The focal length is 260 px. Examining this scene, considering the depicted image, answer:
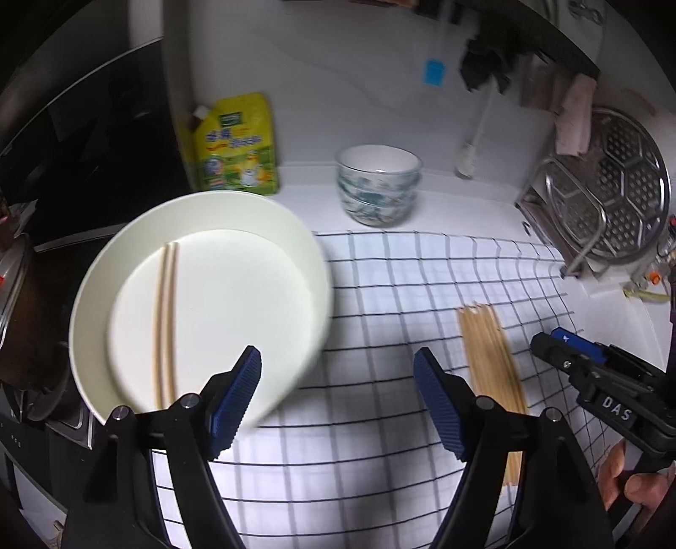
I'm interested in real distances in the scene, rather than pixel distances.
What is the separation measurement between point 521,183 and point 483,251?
293 millimetres

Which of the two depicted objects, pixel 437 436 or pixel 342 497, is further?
pixel 437 436

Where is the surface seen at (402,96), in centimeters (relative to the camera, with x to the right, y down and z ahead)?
(10.2, -29.4, 32.1)

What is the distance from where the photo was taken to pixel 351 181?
31.1 cm

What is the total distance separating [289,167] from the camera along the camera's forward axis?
15.86 inches

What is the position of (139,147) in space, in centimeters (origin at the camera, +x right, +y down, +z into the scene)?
(-27.9, -19.1, 24.6)

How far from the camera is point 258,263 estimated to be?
29.5cm

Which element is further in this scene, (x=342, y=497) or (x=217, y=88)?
(x=217, y=88)

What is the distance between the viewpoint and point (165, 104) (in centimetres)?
21.1

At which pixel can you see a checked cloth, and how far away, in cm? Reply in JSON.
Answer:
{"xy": [380, 296], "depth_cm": 31.1}

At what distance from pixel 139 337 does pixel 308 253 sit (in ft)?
0.707

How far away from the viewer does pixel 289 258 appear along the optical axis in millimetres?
300

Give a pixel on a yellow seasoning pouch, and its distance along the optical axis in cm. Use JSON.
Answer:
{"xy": [237, 146], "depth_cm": 34.2}

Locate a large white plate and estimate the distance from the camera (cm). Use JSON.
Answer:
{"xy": [127, 262], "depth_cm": 25.4}

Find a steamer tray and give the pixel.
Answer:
[613, 190]

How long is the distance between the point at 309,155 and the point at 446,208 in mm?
265

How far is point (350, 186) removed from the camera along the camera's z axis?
0.319 metres

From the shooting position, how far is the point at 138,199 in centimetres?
31.1

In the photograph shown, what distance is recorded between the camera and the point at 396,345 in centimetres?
27.6

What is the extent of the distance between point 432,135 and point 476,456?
0.465 metres

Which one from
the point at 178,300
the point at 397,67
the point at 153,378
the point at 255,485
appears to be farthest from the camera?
the point at 397,67
